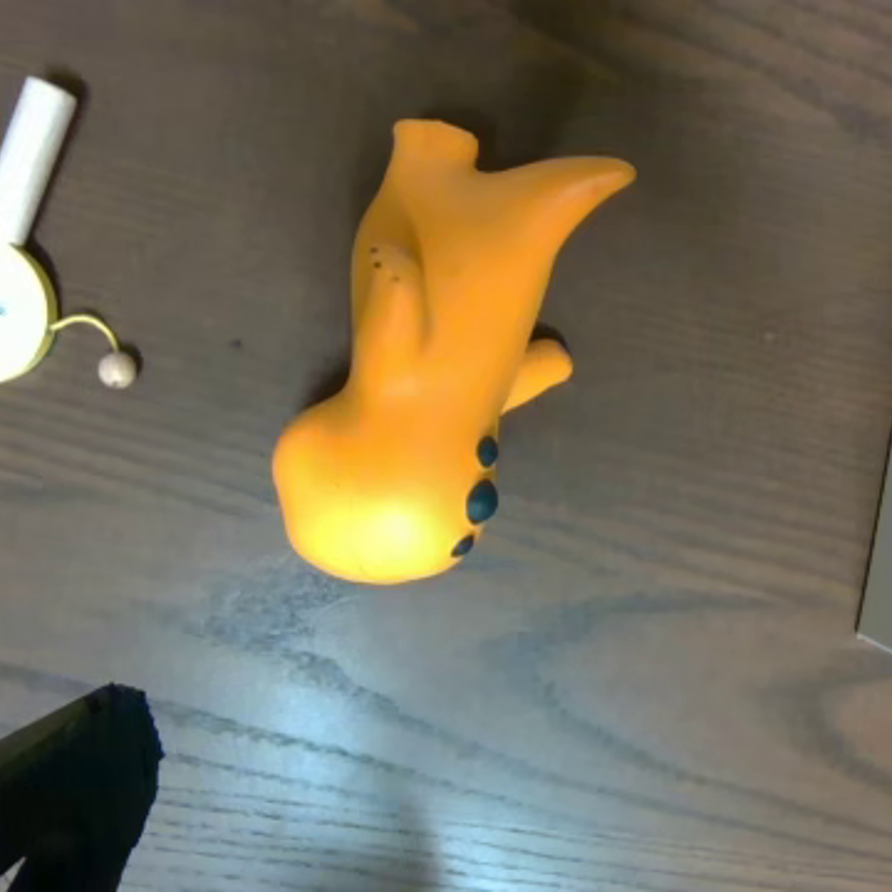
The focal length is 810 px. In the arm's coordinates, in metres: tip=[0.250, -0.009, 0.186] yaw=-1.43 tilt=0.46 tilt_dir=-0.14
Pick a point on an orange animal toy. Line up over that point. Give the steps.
Orange animal toy: pixel (387, 449)
Where the gripper would land: (453, 555)
Gap right in the picture ≈ -0.019 m
Gap up in the picture ≈ 0.031 m
Picture right, in the arm's axes = (cos(yaw), sin(yaw)) = (cos(-1.43), sin(-1.43)) = (0.140, -0.990)
Picture up, in the arm's axes = (-sin(yaw), cos(yaw)) = (0.990, 0.140)
Move = gap right × picture right + gap up × picture up = -0.019 × (0.140, -0.990) + 0.031 × (0.990, 0.140) = (0.028, 0.023) m
New position = tip + move = (0.250, -0.009) + (0.028, 0.023) = (0.278, 0.014) m
Distance to move = √(0.028² + 0.023²) = 0.036 m
Lined up already (within 0.02 m)? 0.036 ≥ 0.02, so no
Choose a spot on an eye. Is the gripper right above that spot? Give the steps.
Eye: pixel (481, 496)
Where the gripper would land: (453, 555)
Gap right in the picture ≈ 0.008 m
Gap up in the picture ≈ 0.018 m
Picture right, in the arm's axes = (cos(yaw), sin(yaw)) = (cos(-1.43), sin(-1.43)) = (0.140, -0.990)
Picture up, in the arm's axes = (-sin(yaw), cos(yaw)) = (0.990, 0.140)
Move = gap right × picture right + gap up × picture up = 0.008 × (0.140, -0.990) + 0.018 × (0.990, 0.140) = (0.019, -0.005) m
New position = tip + move = (0.250, -0.009) + (0.019, -0.005) = (0.269, -0.014) m
Distance to move = √(0.019² + (-0.005)²) = 0.01965 m
Lined up (within 0.02 m)? 0.01965 < 0.02, so yes
